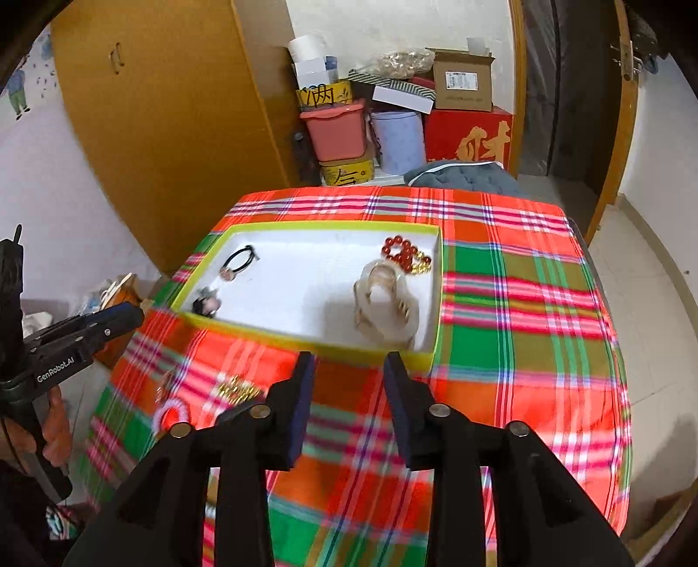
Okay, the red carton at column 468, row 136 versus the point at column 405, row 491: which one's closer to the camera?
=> the point at column 405, row 491
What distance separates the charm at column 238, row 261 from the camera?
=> ~33.9 cm
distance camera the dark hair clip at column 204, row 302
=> ~28.1 cm
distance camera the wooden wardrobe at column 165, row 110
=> ~51.0 cm
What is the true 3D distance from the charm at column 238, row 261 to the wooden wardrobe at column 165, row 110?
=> ~64.8 cm
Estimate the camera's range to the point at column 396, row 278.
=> ~23.0 cm
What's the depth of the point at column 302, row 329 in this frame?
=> ~25.3 cm
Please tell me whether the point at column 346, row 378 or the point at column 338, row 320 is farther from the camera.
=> the point at column 338, row 320
